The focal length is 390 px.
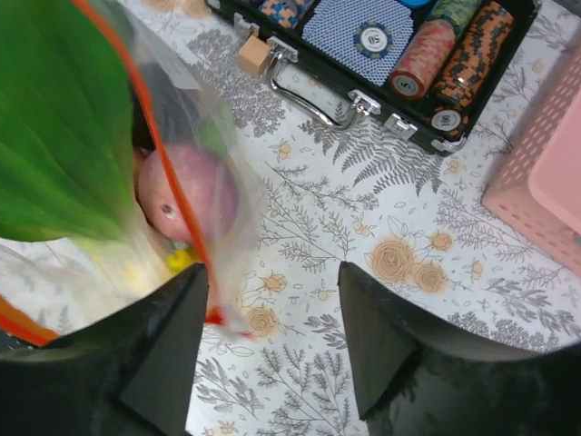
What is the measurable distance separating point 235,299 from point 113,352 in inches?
11.96

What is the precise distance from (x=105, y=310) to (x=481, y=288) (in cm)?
36.2

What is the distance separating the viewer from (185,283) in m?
0.12

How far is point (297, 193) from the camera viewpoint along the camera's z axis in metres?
0.39

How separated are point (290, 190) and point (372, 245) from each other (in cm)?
9.8

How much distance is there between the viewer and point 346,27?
15.68 inches

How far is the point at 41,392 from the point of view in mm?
47

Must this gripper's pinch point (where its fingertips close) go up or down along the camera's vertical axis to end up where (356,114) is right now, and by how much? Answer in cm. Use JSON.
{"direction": "up", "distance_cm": 11.9}

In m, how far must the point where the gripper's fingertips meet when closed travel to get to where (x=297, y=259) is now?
0.23

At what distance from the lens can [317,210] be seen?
0.39 metres

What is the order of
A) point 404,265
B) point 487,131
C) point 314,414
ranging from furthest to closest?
point 487,131, point 404,265, point 314,414

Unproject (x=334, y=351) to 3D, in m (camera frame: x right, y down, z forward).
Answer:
(0.041, 0.124, 0.368)

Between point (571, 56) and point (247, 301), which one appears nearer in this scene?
point (247, 301)

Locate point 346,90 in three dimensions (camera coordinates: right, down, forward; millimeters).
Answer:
(54, -125, 389)

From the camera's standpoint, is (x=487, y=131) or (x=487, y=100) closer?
(x=487, y=100)

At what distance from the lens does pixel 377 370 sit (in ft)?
0.31

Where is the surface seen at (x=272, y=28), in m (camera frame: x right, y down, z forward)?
(-0.017, -0.181, 0.375)

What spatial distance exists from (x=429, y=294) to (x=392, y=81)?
215 mm

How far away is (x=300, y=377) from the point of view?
1.179 feet

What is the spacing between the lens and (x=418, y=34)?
0.40 metres

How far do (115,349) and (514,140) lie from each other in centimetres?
46.4

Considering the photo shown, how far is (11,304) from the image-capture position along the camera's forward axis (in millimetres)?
339

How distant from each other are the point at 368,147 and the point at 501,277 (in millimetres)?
187

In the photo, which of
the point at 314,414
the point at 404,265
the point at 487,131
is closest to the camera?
the point at 314,414

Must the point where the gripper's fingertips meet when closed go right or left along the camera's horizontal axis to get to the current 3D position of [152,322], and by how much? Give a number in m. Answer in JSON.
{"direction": "left", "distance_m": 0.024}

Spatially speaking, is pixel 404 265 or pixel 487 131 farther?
pixel 487 131

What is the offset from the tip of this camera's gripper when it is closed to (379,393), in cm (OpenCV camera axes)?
(2.8, 2.2, -5.6)
